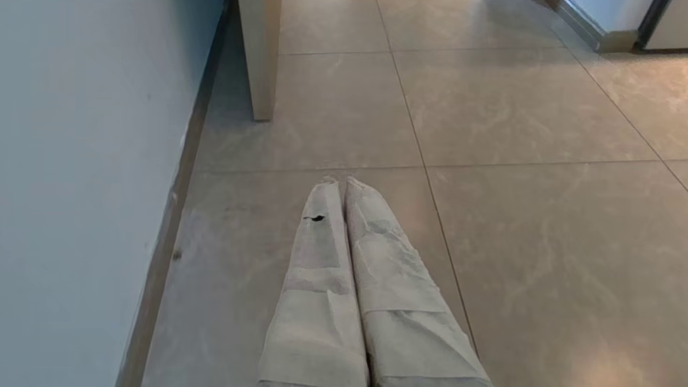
[request] For this image, is the camera closer to the plain wall located at (12,190) or not, when compared with the spot at pixel (541,101)? Write 1 for yes and 0 for no.
[reply] 1
[request] For this image, is the camera closer to the spot at pixel (95,214) or not, when compared with the spot at pixel (181,68)? Write 1 for yes and 0 for no.
[reply] 1
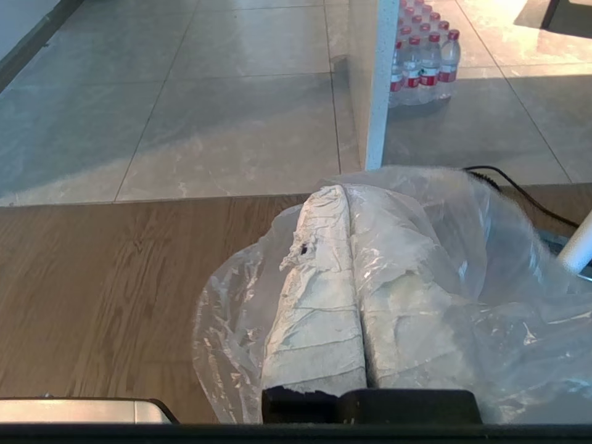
[request] For this image, is the camera closer to the spot at pixel (309,144) or not, when compared with the spot at pixel (52,60)? Write 1 for yes and 0 for no.
[reply] 1
[request] For this image, is the camera closer to the spot at pixel (6,226) or not, when compared with the spot at pixel (339,24)? Write 1 for yes and 0 for no.
[reply] 1
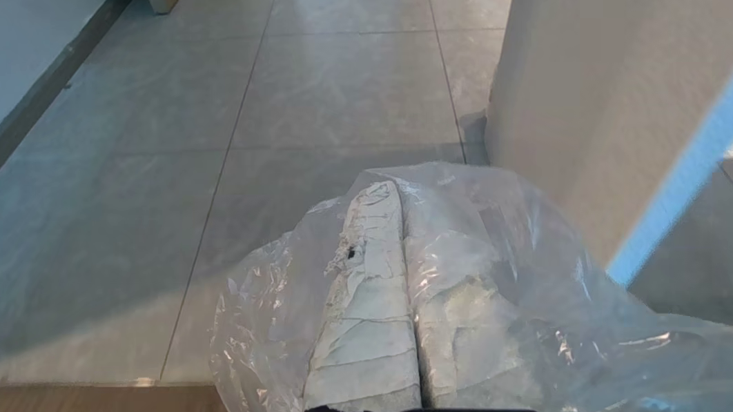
[request] For this image, is the camera closer to the spot at pixel (99,328) or not, when compared with the spot at pixel (188,34)? Write 1 for yes and 0 for no.
[reply] 1
[request] For this image, is the camera closer to the spot at pixel (152,218) or not, when compared with the spot at pixel (207,88)? Write 1 for yes and 0 for no.
[reply] 1
